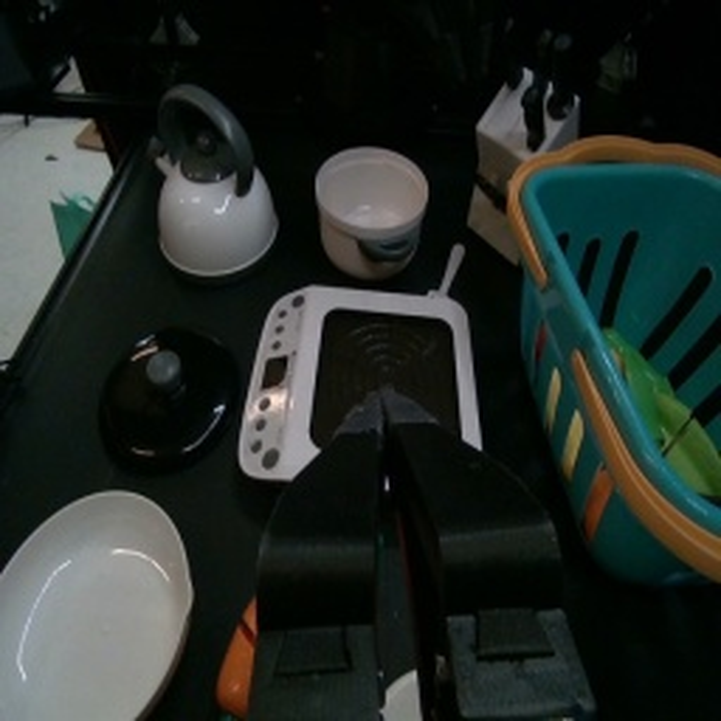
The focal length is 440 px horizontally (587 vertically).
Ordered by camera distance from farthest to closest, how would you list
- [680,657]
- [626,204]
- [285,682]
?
[626,204]
[680,657]
[285,682]

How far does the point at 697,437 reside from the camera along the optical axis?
364mm

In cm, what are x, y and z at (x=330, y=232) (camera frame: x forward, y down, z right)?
(45.9, -9.8, -3.3)

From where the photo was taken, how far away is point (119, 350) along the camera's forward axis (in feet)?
1.343

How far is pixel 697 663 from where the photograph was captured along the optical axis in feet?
0.962

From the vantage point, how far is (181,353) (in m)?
0.382

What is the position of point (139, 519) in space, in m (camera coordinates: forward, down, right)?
(0.303, 0.083, -0.154)

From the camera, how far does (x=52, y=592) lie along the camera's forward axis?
0.285m

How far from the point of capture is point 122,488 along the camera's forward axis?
334mm

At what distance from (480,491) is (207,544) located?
0.919ft

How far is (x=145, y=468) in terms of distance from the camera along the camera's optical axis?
34.0 cm

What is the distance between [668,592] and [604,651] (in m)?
0.068

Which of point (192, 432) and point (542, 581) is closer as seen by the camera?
point (542, 581)

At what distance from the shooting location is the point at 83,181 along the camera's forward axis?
1.707 meters

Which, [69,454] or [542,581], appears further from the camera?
[69,454]

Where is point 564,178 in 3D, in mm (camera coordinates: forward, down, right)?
(365, -112, 168)

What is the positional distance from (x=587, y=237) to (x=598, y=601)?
0.738 feet

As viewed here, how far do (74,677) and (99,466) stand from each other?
11.9cm

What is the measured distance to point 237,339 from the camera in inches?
16.75

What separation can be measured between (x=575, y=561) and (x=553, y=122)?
0.987ft

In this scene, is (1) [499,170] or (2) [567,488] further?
(1) [499,170]

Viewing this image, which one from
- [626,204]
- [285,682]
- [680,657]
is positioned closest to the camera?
[285,682]

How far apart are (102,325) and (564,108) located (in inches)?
18.64
